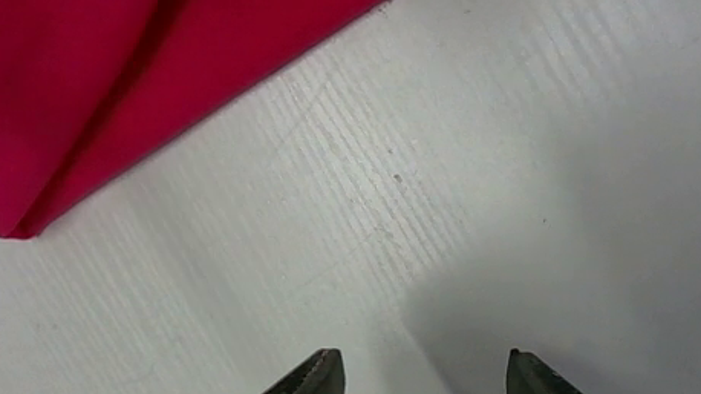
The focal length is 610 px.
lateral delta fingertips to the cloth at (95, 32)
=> 0.089 m left
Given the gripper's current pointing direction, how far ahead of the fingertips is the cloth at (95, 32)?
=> about 0.074 m
